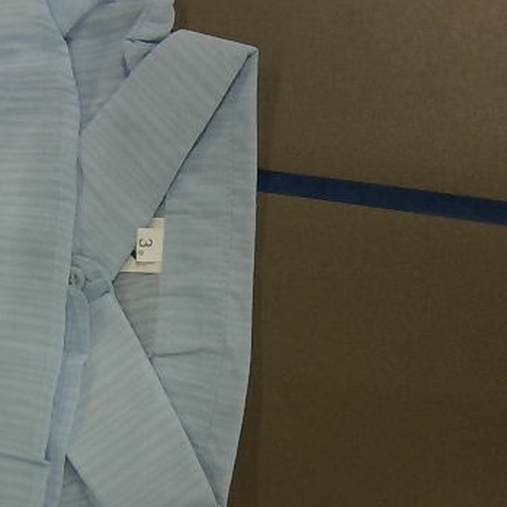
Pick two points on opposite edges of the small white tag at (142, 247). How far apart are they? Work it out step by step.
Real size ≈ 2.0 cm
Endpoints: (141, 271), (144, 228)
Size in the image = √((144 − 141)² + (271 − 228)²) = 43 px
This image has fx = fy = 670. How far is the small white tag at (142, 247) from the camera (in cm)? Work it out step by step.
Depth = focal length × real size ÷ size in the image = 670 × 2.0 ÷ 43 = 31.2 cm
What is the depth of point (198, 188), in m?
0.299
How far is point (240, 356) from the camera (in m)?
0.288
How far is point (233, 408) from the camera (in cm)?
28.6
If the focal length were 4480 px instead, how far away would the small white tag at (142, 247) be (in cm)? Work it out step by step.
Depth = focal length × real size ÷ size in the image = 4480 × 2.0 ÷ 43 = 208.4 cm
